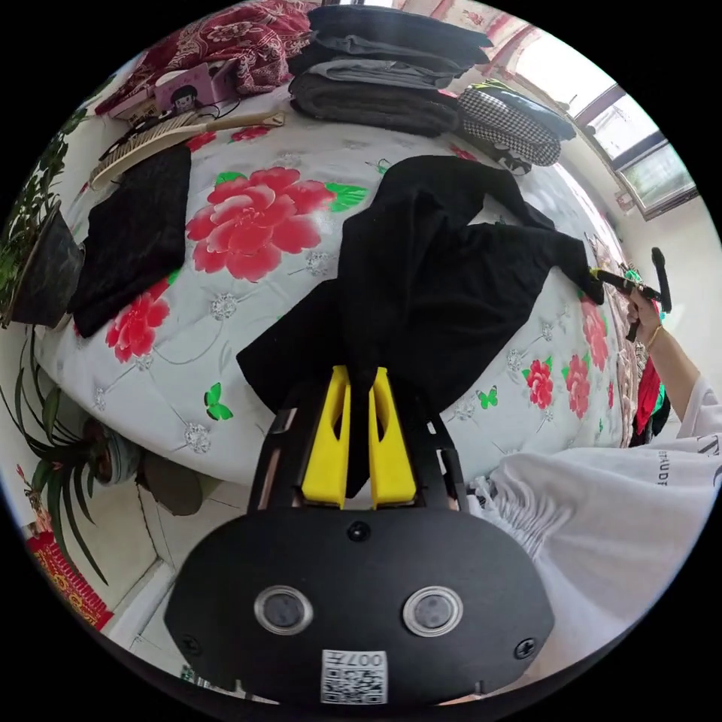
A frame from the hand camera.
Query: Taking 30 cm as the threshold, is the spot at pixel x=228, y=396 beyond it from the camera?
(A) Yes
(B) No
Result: B
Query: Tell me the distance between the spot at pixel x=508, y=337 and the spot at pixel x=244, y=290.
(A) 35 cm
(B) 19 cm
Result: A
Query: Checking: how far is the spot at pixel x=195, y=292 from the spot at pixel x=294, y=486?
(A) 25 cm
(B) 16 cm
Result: A
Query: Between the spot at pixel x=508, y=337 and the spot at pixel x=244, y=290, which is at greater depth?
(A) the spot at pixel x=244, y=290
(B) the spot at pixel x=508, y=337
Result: B
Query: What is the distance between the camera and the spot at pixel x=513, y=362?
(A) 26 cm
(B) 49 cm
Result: A
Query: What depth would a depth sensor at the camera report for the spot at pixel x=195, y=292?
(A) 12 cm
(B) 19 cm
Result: B
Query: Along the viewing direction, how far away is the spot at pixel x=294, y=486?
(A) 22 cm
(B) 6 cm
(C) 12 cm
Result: B
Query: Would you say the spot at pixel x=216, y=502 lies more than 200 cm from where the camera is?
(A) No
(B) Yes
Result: A
